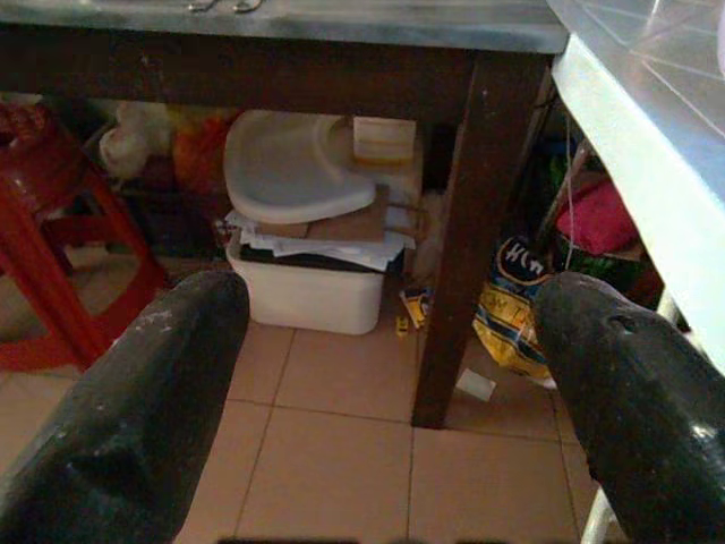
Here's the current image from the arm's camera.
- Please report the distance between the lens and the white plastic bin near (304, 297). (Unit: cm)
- 90.4 centimeters
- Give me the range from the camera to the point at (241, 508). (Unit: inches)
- 29.7 inches
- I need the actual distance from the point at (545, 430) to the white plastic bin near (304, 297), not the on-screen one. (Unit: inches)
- 20.7 inches
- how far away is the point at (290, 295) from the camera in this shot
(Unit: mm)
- 903 millimeters
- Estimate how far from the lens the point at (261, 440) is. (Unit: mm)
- 831 millimeters
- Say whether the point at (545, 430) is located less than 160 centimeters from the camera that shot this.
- Yes
